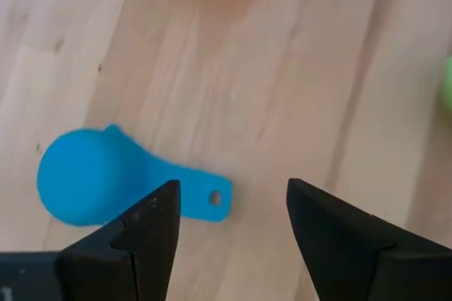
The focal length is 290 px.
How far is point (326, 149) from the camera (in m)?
0.184
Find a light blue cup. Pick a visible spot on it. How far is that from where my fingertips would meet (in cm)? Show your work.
Where the fingertips would meet: pixel (232, 194), depth ≈ 11.0 cm
Light blue cup: pixel (100, 173), depth ≈ 18.1 cm
Forward = object depth - fingertip depth = 18.1 - 11.0 = 7.1 cm
Right of the fingertips ≈ -7.7 cm
Down from the fingertips ≈ -0.1 cm
Distance = sqrt(forward^2 + right^2 + down^2) = sqrt(7.1^2 + (-7.7)^2 + (-0.1)^2) = 10.5 cm
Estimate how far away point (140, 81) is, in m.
0.223
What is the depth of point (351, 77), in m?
0.186
